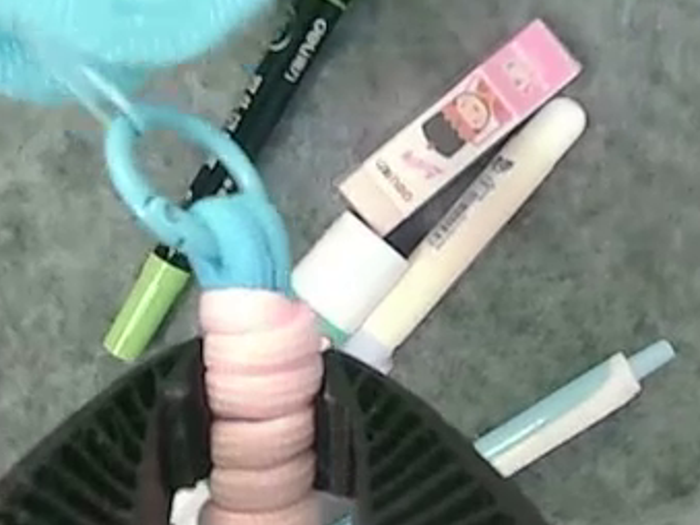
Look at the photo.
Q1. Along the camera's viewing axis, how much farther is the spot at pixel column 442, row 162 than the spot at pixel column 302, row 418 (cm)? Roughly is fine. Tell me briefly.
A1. 9 cm, approximately.

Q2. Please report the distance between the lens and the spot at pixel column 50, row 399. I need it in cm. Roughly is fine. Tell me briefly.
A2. 23 cm, roughly.

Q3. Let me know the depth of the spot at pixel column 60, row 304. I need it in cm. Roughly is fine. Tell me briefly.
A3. 22 cm from the camera.

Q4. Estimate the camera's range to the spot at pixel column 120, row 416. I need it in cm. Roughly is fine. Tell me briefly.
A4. Its depth is about 11 cm.

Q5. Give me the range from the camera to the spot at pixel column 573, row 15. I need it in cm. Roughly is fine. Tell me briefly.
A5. About 22 cm.

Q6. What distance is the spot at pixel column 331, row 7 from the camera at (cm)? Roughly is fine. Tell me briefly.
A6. The depth is 21 cm.

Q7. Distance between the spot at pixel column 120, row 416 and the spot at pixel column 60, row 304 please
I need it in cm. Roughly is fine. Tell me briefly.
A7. Looks like 12 cm.

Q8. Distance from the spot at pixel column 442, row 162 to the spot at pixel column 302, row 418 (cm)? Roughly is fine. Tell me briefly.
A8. Estimated: 10 cm.

